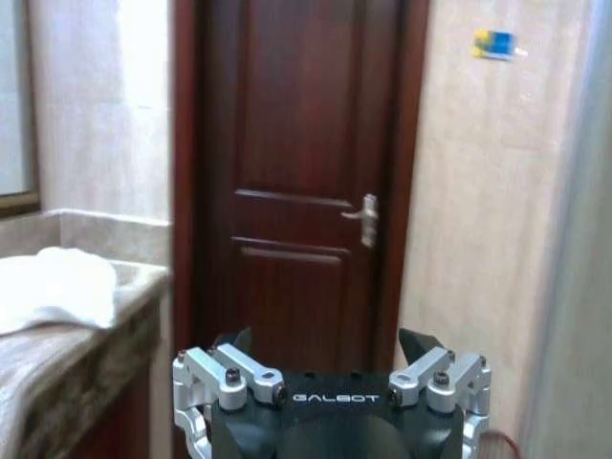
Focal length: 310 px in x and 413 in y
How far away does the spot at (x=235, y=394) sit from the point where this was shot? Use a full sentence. The estimated depth of the spot at (x=235, y=394) from the camera is 118 mm.
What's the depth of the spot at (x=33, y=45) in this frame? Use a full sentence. In this image, the depth of the spot at (x=33, y=45) is roughly 913 mm.
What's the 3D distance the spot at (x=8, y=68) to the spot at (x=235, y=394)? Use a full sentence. The estimated distance from the spot at (x=235, y=394) to the spot at (x=8, y=68) is 1341 mm.
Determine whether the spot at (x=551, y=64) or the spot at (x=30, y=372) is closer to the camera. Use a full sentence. Comparing the spot at (x=551, y=64) with the spot at (x=30, y=372), the nearer to the camera is the spot at (x=30, y=372).
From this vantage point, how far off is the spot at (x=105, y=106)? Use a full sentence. The depth of the spot at (x=105, y=106) is 1002 mm.
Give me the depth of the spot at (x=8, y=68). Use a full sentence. The camera sees the spot at (x=8, y=68) at a depth of 976 mm.
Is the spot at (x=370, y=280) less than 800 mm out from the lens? nope
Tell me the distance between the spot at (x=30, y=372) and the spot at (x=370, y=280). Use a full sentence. The distance separating the spot at (x=30, y=372) and the spot at (x=370, y=280) is roughly 953 mm.
